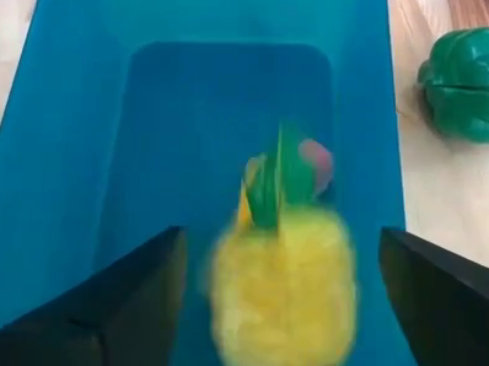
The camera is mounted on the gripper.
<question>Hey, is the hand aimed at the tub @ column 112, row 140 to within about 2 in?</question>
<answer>No.</answer>
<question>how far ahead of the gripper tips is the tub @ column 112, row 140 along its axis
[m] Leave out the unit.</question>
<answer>0.092</answer>
